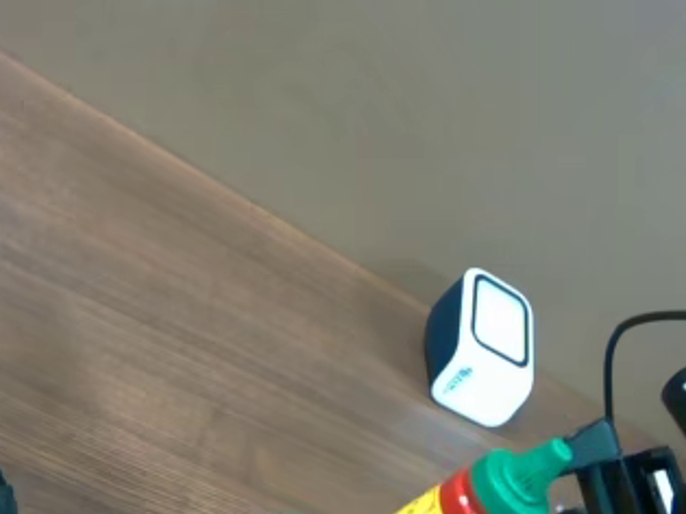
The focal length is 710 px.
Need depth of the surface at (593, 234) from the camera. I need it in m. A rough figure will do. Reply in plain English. From the lens, the surface at (593, 234) is about 0.72 metres away.
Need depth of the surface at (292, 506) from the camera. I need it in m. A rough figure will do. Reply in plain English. From the lens, the surface at (292, 506) is about 0.46 metres away.
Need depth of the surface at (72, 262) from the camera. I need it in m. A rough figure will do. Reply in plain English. From the lens, the surface at (72, 262) is about 0.50 metres away.
